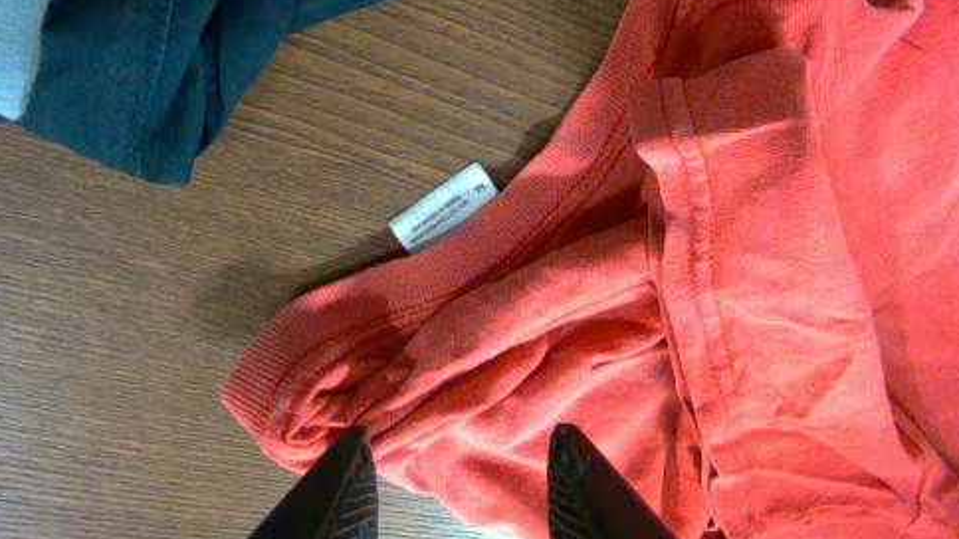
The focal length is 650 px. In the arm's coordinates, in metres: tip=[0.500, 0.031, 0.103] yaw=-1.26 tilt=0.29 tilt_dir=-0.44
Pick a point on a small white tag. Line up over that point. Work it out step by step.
Small white tag: at (454, 201)
Where the gripper would land: (397, 261)
Gap right in the image ≈ 0.018 m
Gap up in the image ≈ 0.017 m
Image right, in the arm's axes = (cos(yaw), sin(yaw)) = (cos(-1.26), sin(-1.26)) = (0.306, -0.952)
Image up, in the arm's axes = (-sin(yaw), cos(yaw)) = (0.952, 0.306)
Move = gap right × image right + gap up × image up = 0.018 × (0.306, -0.952) + 0.017 × (0.952, 0.306) = (0.022, -0.012) m
Goal = tip + move = (0.500, 0.031) + (0.022, -0.012) = (0.522, 0.019) m
Length of the move = √(0.022² + (-0.012)²) = 0.025 m
Already lined up (within 0.02 m)? 0.025 ≥ 0.02, so no
